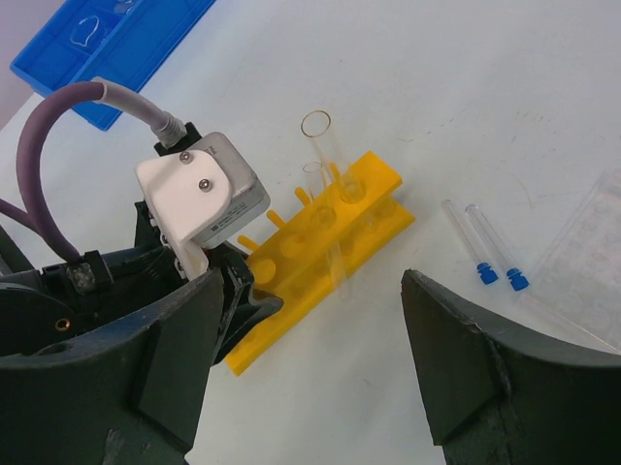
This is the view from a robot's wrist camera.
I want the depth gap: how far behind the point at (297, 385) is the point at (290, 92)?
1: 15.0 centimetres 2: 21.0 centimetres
1
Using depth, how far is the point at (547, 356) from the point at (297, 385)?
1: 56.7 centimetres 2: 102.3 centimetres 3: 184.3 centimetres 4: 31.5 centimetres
4
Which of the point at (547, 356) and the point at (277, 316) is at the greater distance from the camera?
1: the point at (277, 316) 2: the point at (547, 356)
1
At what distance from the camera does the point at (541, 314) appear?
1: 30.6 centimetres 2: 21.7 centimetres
1
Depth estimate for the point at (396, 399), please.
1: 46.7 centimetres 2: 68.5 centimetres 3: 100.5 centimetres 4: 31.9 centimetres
4
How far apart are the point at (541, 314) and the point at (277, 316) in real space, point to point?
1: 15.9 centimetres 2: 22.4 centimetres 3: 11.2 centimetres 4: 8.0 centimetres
2
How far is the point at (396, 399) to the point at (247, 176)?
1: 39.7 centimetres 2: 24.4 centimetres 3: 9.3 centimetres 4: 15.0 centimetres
2
